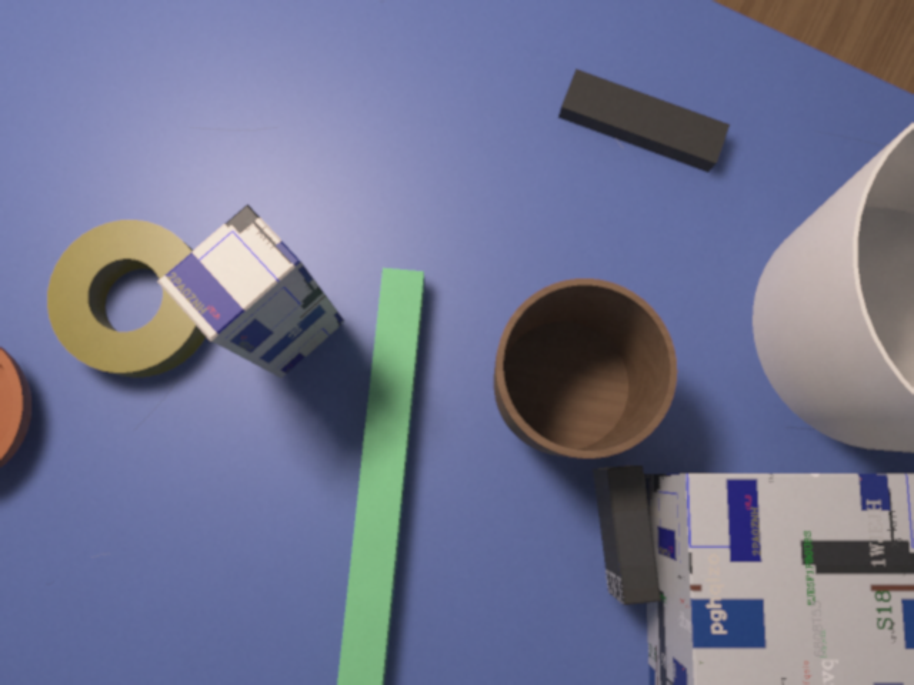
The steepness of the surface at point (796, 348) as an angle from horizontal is 86 degrees.
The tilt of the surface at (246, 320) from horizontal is 89 degrees.
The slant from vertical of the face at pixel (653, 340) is 1 degree.
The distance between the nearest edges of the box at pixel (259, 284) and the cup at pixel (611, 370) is 6.8 cm.
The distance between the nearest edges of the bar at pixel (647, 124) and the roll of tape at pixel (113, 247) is 17.4 cm.
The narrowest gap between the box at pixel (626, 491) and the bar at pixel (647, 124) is 14.0 cm.
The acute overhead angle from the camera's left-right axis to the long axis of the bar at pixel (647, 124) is 21 degrees.
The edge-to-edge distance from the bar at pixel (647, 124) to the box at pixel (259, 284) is 13.6 cm.
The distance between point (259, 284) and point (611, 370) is 16.9 cm.
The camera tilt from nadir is 9 degrees.
